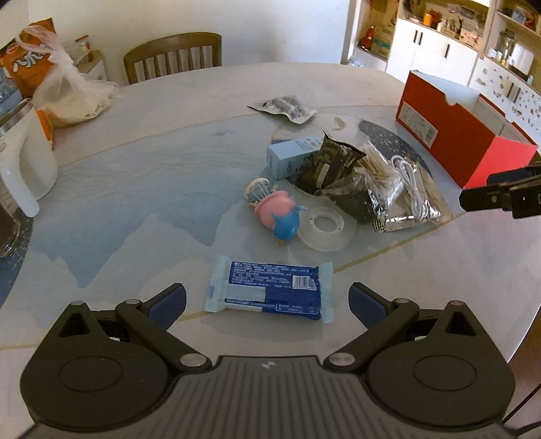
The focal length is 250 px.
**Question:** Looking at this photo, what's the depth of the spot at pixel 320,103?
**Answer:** 17.7 in or so.

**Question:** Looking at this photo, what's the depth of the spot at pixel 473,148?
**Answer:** 11.1 in or so.

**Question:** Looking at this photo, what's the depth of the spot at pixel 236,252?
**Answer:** 9.8 in or so.

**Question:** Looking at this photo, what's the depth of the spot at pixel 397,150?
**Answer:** 14.9 in or so.

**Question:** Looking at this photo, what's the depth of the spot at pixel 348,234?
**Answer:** 10.7 in or so.

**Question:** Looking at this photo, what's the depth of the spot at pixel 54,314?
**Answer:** 7.5 in or so.

